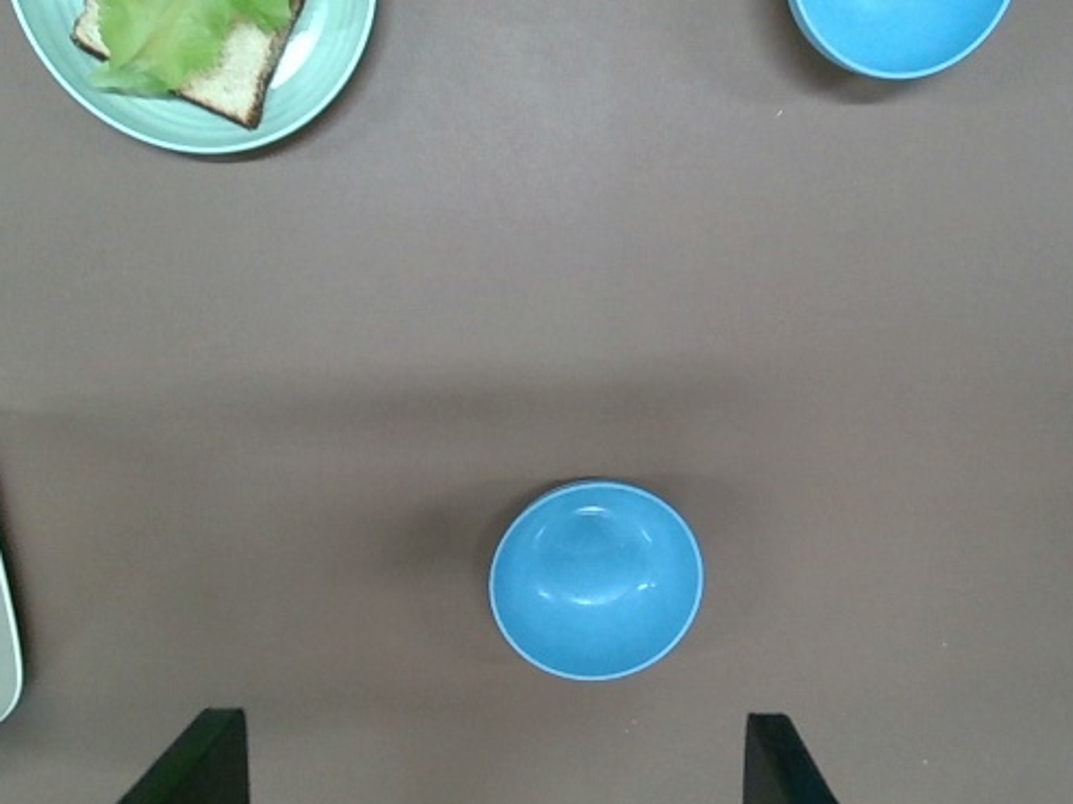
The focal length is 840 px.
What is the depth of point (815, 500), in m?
0.581
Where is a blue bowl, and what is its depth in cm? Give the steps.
Location: (598, 566)
Opposite edges: (522, 655), (670, 508)
Size in pixels = √((670 − 522)² + (655 − 508)²) = 209 px
Physical size ≈ 13.5 cm
Depth = focal length × physical size ÷ size in pixels = 840 × 13.5 ÷ 209 = 54.3 cm
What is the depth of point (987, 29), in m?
0.474
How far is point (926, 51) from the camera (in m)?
0.496
